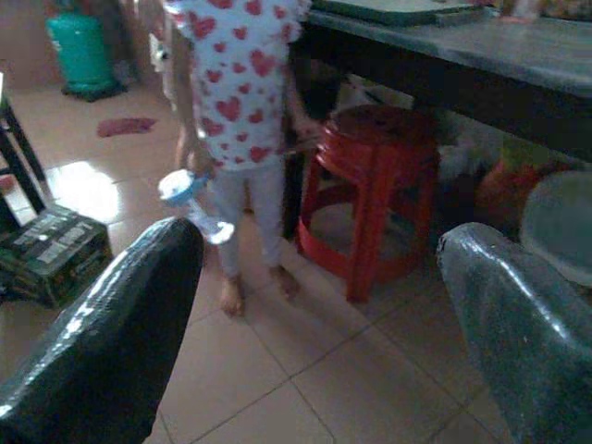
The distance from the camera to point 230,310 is 1006 mm.
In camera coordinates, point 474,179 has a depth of 1086 mm.
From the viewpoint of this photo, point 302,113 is 808 mm away.
